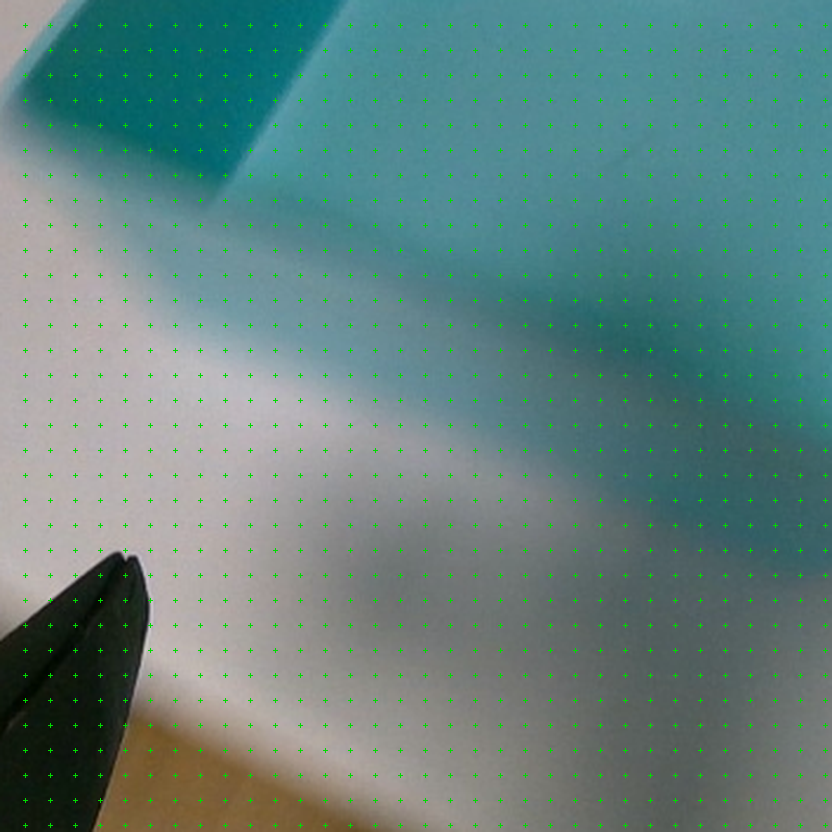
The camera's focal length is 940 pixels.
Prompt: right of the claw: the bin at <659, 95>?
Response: yes

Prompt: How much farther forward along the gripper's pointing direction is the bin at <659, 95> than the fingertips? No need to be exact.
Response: About 10in, forward only.

